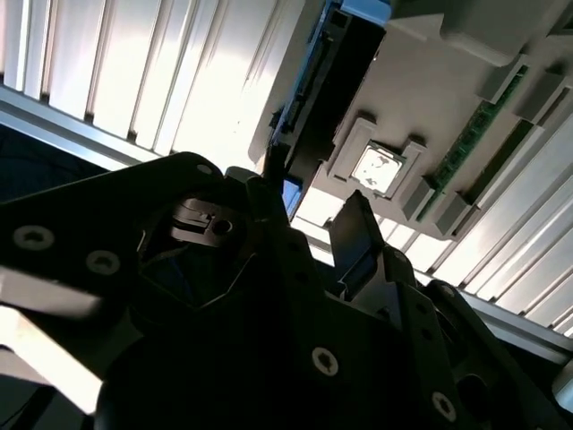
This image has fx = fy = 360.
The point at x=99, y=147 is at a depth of 32.4 centimeters.
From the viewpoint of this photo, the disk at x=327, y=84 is 13.8 centimeters away.
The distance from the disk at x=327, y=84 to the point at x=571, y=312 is 40.6 centimeters.
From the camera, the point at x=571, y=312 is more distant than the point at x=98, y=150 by 5.0 centimeters.
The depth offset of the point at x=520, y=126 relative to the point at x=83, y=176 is -97.5 centimeters.
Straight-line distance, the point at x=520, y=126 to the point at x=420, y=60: 9.8 centimeters.
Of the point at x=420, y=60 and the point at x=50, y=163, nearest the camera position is the point at x=420, y=60.
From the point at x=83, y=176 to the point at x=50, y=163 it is 11.8 centimeters.
